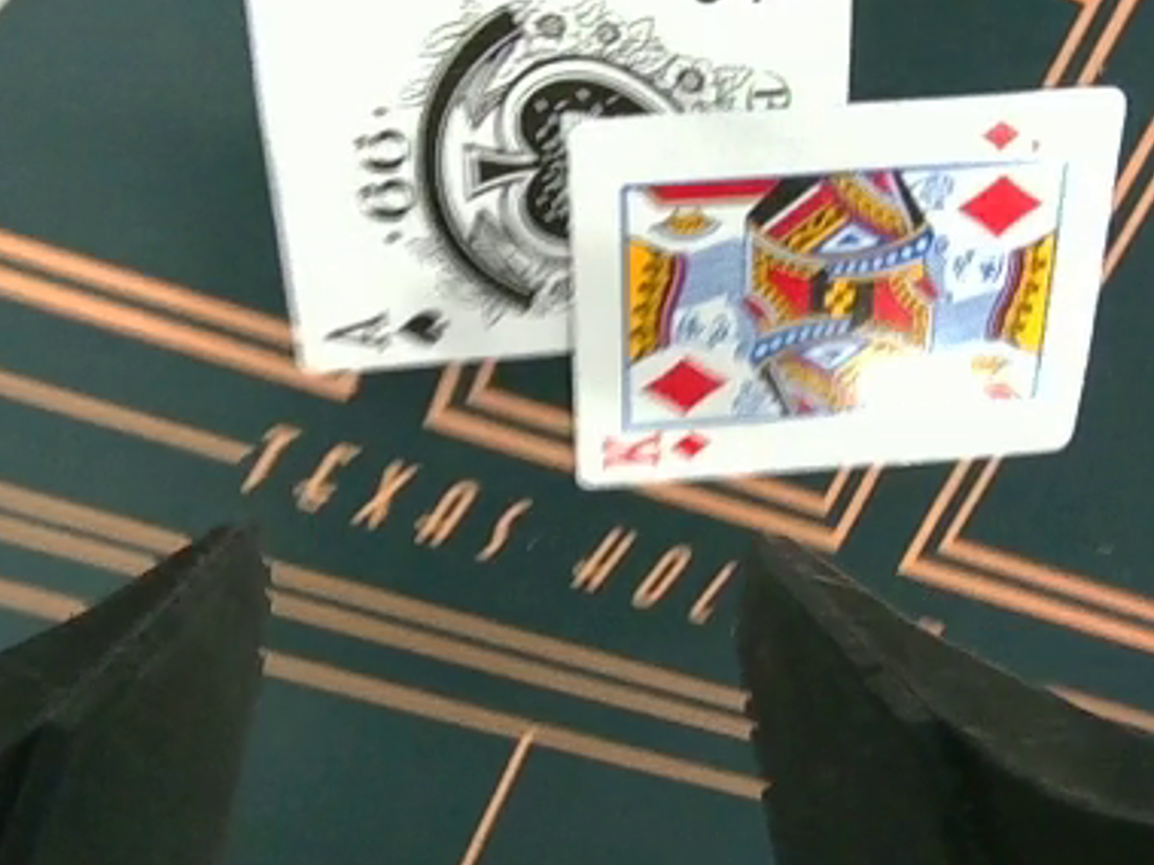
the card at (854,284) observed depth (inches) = 7.7
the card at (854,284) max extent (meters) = 0.087
